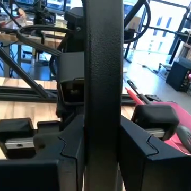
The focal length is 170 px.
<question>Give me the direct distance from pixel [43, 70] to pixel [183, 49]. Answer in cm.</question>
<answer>287.6 cm</answer>
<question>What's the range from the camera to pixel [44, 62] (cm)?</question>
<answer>281.2 cm</answer>
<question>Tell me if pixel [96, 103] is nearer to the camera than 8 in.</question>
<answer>Yes</answer>
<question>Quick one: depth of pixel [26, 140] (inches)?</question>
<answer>6.7 in</answer>
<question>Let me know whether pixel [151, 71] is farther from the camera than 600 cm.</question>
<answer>No</answer>
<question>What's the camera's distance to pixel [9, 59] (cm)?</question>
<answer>52.4 cm</answer>
